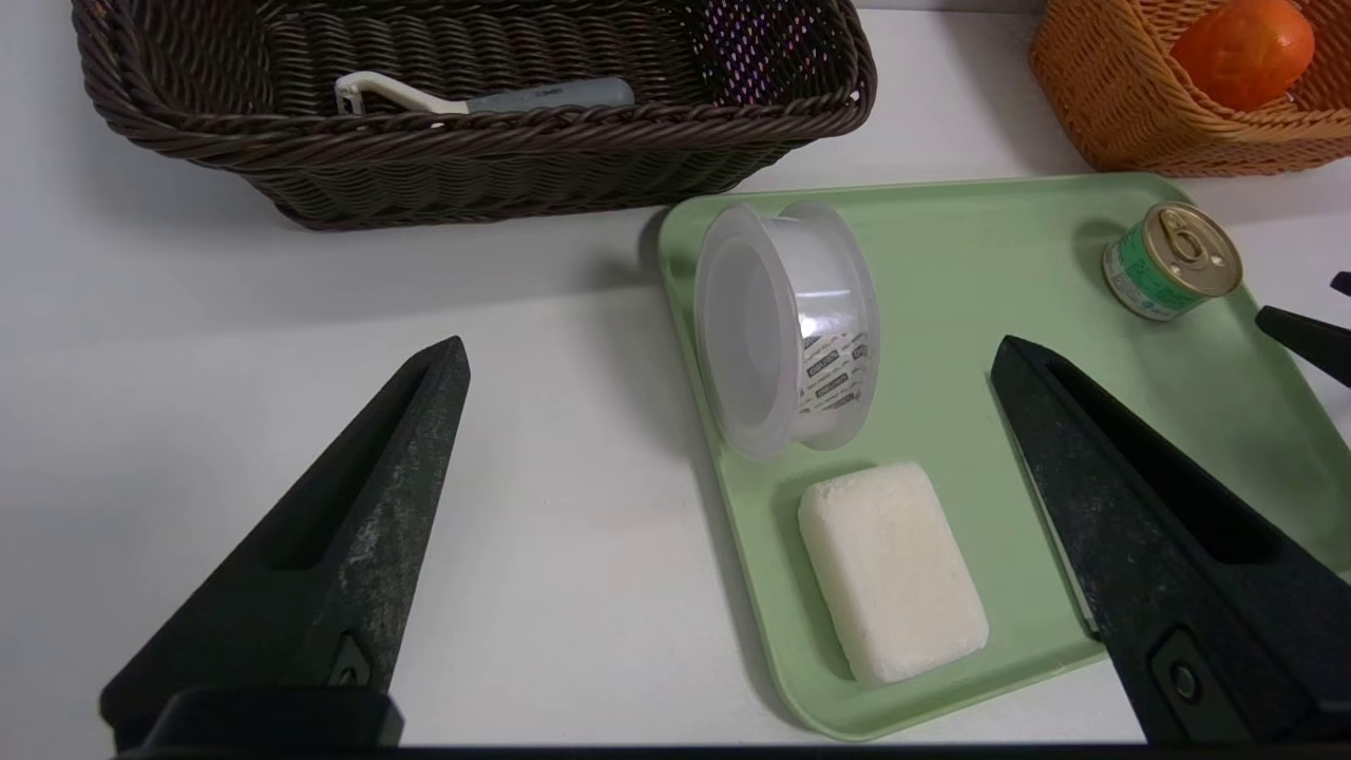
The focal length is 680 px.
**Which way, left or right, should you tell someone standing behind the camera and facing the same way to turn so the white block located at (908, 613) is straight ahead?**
right

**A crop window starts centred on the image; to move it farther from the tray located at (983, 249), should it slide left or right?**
left

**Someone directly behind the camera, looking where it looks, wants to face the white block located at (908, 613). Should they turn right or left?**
right

